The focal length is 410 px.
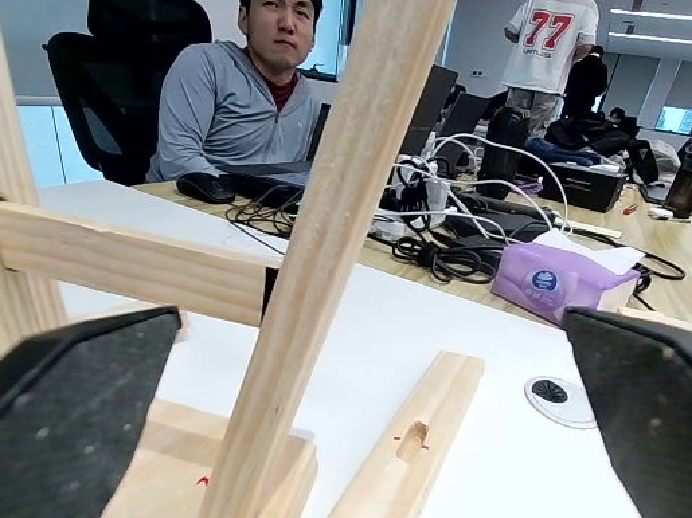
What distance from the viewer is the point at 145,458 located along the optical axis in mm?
196

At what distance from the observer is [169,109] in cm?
99.4

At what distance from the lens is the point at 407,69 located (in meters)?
0.11

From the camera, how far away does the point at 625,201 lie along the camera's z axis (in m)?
1.19

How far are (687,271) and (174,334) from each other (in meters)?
0.85

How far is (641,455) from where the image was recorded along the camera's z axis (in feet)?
0.20

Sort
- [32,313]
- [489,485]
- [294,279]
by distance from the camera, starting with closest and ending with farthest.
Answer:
[294,279]
[32,313]
[489,485]

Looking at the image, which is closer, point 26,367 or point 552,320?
point 26,367

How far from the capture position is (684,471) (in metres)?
0.05

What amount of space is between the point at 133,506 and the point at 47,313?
9.2 cm

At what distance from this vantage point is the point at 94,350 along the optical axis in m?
0.07

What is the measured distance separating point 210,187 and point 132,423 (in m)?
0.68

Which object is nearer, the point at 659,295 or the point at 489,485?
the point at 489,485

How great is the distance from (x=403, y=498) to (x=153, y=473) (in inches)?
4.69

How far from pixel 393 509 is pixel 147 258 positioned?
0.16m

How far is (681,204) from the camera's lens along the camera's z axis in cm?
110.7

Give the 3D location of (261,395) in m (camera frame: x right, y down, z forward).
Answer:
(-0.029, 0.046, 0.137)

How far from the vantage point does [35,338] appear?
6.4 cm

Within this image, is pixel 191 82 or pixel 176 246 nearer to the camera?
pixel 176 246

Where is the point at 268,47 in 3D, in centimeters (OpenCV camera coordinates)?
(-18.2, -49.9, 102.7)

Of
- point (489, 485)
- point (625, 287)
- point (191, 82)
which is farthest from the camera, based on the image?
point (191, 82)

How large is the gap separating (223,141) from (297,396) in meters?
1.01

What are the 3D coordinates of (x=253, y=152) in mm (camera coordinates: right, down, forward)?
(-235, -271, 1085)
